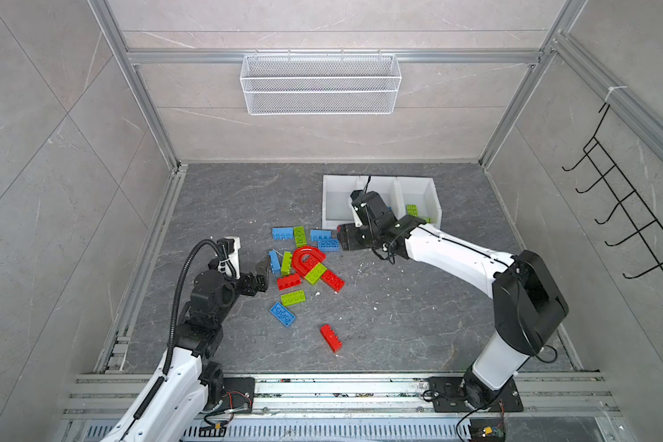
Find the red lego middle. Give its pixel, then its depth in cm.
(335, 282), 91.5 cm
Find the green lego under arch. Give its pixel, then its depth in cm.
(316, 273), 93.0 cm
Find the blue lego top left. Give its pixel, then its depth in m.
(280, 233), 1.006 m
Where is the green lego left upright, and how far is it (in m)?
(286, 264), 0.938 m
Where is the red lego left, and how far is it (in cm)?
(291, 280), 91.9 cm
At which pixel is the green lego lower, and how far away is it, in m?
(300, 294), 0.899 m
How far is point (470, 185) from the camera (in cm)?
117.8
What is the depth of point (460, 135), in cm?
117.7
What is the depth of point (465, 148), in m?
1.235
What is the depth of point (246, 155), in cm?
125.4
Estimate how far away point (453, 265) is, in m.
0.555
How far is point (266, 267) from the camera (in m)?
0.795
